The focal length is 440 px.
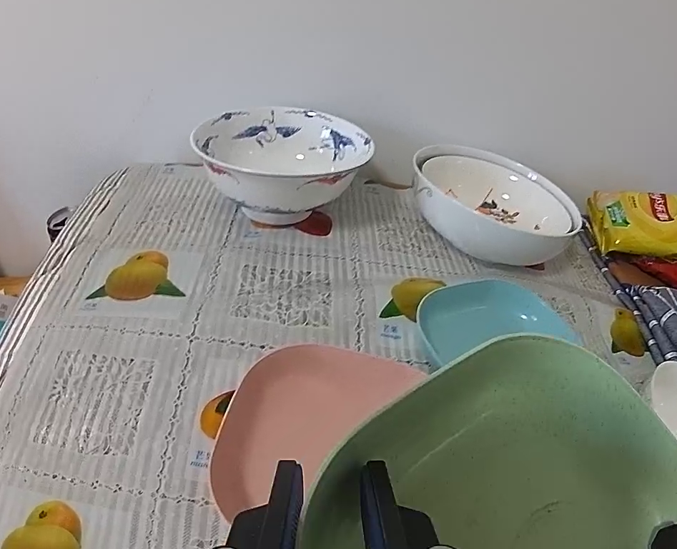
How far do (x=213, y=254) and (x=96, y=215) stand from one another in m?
0.16

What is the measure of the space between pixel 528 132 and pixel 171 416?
53.5cm

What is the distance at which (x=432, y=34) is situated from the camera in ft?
1.51

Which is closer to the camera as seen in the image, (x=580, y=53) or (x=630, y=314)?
(x=630, y=314)

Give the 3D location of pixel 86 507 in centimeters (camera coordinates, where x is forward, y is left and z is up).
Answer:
(20.0, 15.0, -12.9)

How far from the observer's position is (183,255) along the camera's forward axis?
386 millimetres

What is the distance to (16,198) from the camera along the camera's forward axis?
525 millimetres

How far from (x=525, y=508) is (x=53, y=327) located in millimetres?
345

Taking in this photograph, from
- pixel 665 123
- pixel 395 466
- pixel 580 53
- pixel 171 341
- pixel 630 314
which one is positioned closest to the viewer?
pixel 395 466

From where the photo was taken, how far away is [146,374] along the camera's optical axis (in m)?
0.28

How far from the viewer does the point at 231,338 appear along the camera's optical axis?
316mm

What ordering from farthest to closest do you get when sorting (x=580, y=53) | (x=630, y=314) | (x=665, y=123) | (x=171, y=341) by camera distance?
(x=665, y=123) → (x=580, y=53) → (x=630, y=314) → (x=171, y=341)

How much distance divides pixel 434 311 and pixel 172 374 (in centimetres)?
20.6

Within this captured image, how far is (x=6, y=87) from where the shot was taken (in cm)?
43.1

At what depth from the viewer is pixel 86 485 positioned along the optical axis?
210mm

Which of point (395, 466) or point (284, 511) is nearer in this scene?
point (284, 511)

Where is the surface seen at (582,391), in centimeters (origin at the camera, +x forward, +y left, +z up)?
(14.6, -9.4, -4.1)

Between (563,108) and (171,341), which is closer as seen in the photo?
(171,341)

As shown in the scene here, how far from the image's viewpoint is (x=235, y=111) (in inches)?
18.38

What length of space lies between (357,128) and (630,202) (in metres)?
0.37

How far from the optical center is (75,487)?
20.8cm

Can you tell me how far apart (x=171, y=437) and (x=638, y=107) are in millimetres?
687

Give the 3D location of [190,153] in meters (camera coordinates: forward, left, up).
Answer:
(0.527, 0.185, 0.160)
